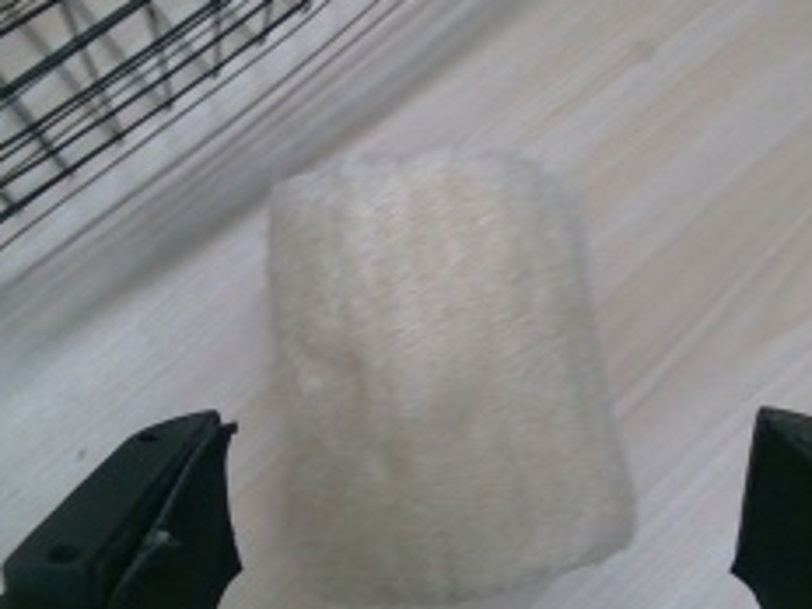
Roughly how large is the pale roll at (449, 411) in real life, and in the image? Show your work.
True span ≈ 7.2 cm
Edge pixels: (421, 156), (470, 595)
Span in the image = √((470 - 421)² + (595 - 156)²) = 442 px
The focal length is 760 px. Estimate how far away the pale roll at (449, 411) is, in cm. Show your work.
Distance from the camera = focal length × true span / span in the image = 760 × 7.2 / 442 = 12.4 cm
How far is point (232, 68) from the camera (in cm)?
17.8
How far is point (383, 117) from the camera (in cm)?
18.5
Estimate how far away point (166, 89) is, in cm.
17.3
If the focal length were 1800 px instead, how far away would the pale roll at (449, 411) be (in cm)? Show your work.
Distance from the camera = focal length × true span / span in the image = 1800 × 7.2 / 442 = 29.3 cm
